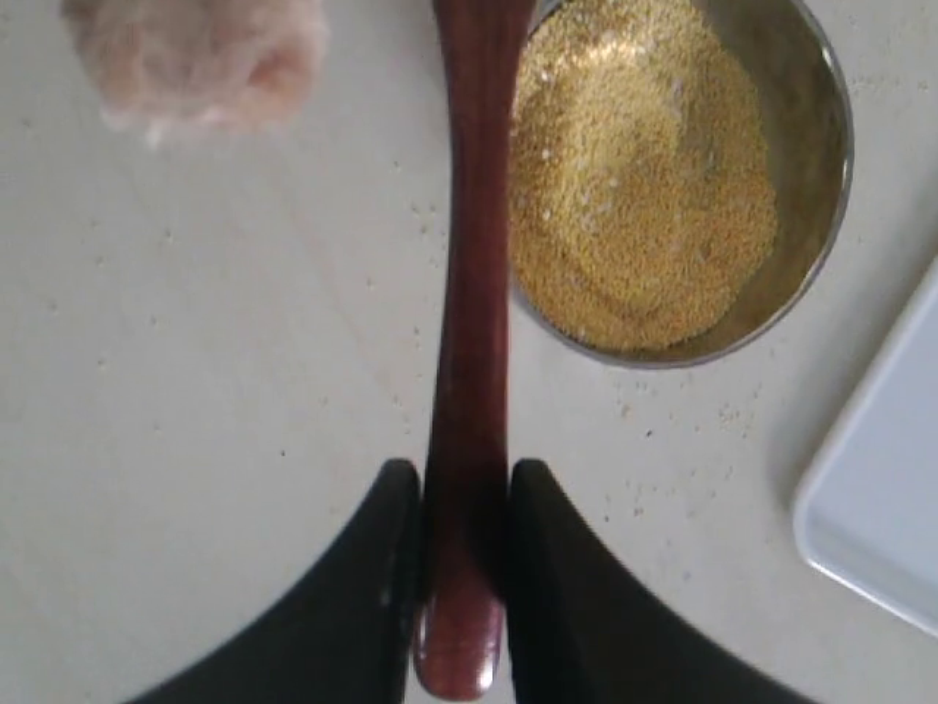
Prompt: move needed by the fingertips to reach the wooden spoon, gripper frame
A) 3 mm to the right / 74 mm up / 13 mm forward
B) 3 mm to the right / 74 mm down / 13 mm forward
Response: A

